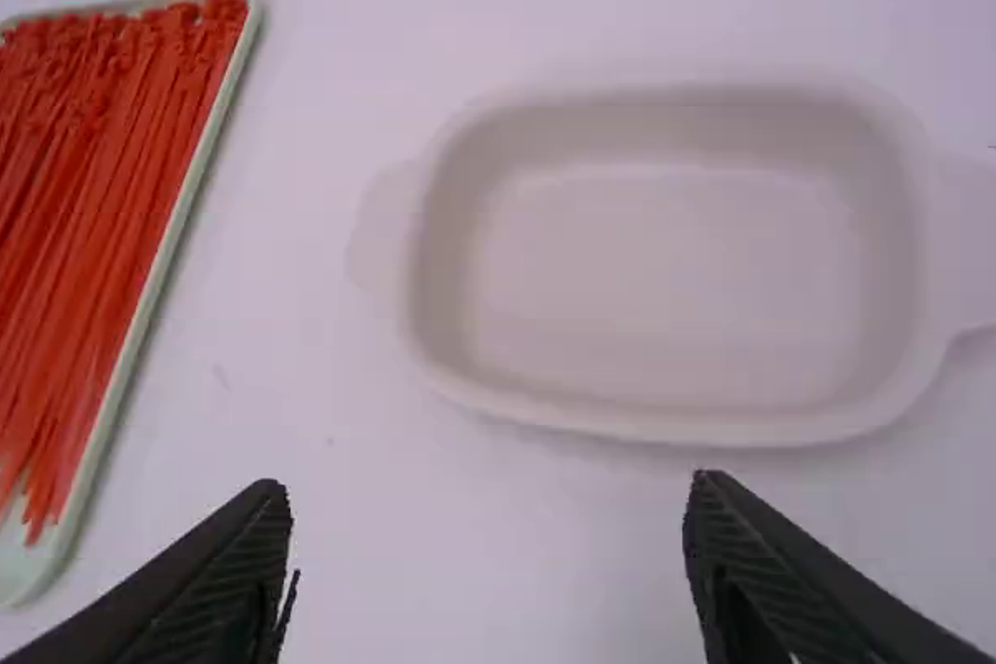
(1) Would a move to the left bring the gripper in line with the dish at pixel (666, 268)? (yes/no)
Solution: No
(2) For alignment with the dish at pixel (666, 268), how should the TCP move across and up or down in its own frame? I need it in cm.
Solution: Right by 7.4 centimeters, down by 4.4 centimeters
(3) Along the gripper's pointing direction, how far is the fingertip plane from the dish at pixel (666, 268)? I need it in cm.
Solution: 17.7 centimeters
